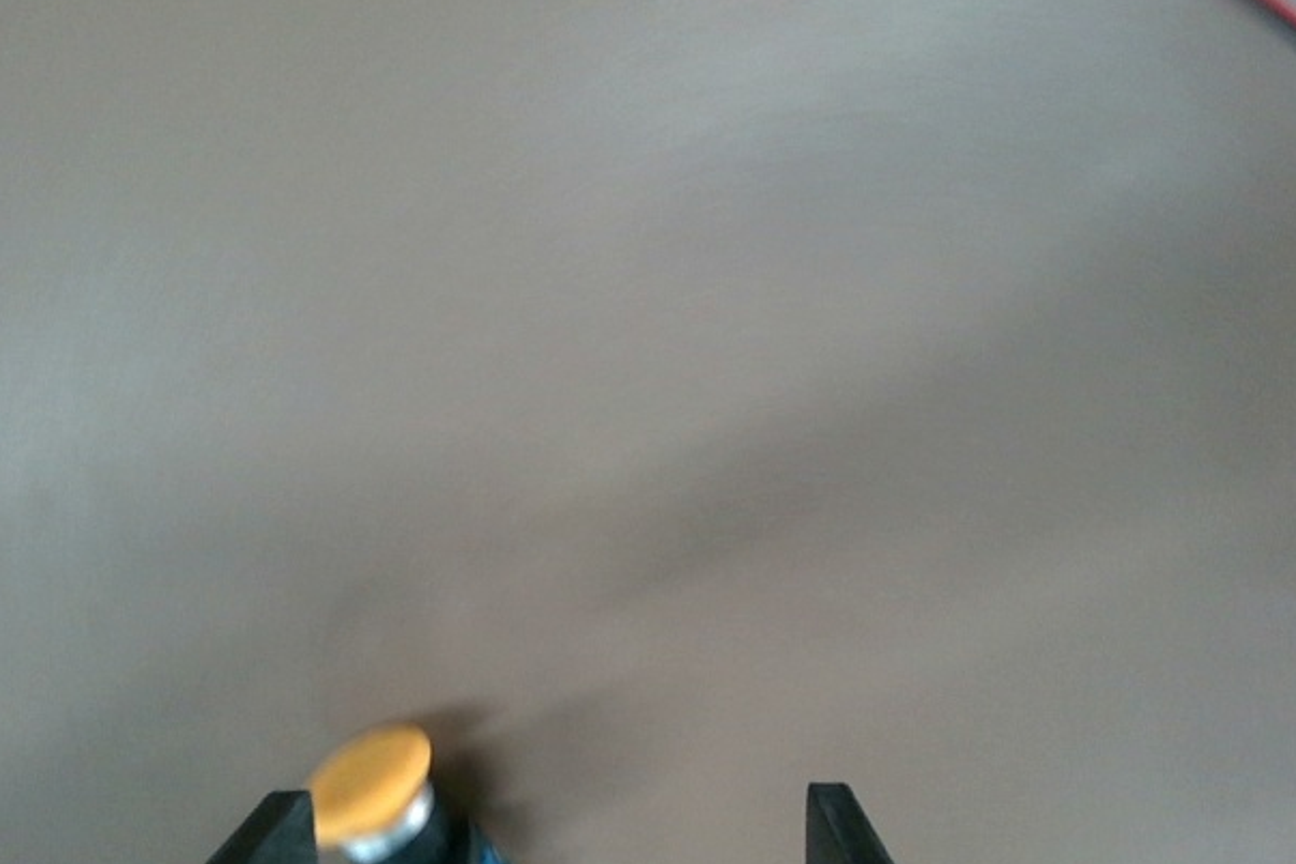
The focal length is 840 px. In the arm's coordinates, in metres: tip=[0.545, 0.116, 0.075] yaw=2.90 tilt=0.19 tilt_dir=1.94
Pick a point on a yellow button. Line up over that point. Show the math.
Yellow button: pixel (366, 783)
Spot straight below the gripper: (552, 633)
Error right in the picture ~ -0.052 m
Error up in the picture ~ -0.029 m
Picture right, in the arm's axes = (cos(yaw), sin(yaw)) = (cos(2.90), sin(2.90)) = (-0.971, 0.239)
Picture up, in the arm's axes = (-sin(yaw), cos(yaw)) = (-0.239, -0.971)
Move = error right * picture right + error up * picture up = -0.052 * (-0.971, 0.239) + (-0.029) * (-0.239, -0.971) = (0.057, 0.016) m
Goal = tip + move = (0.545, 0.116) + (0.057, 0.016) = (0.602, 0.132) m
Length of the move = sqrt(0.057**2 + 0.016**2) = 0.059 m
Lined up before the move (within 0.02 m)? 0.059 >= 0.02, so no
